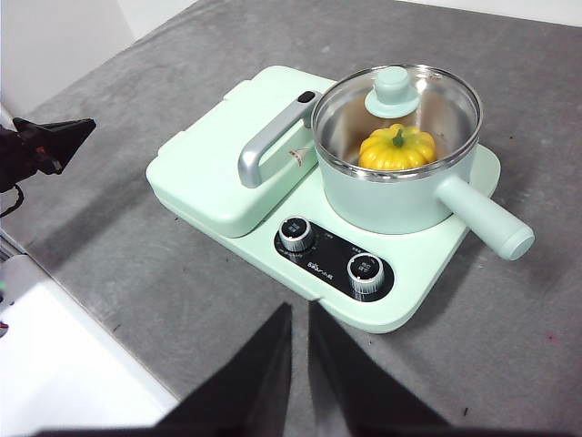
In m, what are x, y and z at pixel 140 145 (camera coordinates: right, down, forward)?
(-0.257, -0.117, 0.671)

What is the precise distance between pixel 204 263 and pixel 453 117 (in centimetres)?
32.3

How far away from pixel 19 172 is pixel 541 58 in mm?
723

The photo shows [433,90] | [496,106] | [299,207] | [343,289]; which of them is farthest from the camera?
[496,106]

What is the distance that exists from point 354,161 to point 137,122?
1.443ft

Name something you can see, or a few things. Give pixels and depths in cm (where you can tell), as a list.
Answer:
- yellow-orange pumpkin (396, 149): 41.3 cm
- grey table (136, 290): 49.4 cm
- glass lid (396, 100)
- small steamer (390, 197): 36.9 cm

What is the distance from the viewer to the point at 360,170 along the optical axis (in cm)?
35.8

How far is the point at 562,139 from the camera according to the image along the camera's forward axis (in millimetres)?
518

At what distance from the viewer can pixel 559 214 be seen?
1.489ft

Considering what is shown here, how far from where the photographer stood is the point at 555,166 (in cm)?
49.5

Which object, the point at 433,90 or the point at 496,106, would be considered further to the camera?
the point at 496,106

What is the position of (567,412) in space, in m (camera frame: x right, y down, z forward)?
(0.223, 0.162, 0.339)

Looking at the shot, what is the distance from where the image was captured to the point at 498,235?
0.322m

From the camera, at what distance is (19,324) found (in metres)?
0.494

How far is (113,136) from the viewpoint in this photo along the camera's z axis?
2.299ft

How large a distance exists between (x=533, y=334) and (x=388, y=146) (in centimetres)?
22.3

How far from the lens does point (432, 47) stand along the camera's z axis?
0.690 metres

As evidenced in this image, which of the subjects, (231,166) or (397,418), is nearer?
(397,418)
